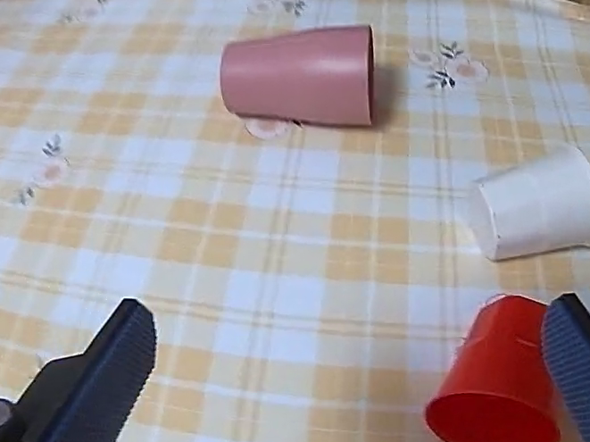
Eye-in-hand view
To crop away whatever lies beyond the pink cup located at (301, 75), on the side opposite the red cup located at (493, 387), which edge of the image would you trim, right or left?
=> Left
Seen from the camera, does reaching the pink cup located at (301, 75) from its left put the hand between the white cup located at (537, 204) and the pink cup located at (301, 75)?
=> No
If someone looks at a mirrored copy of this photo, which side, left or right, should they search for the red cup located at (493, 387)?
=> Left
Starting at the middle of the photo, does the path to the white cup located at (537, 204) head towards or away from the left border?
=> Away from
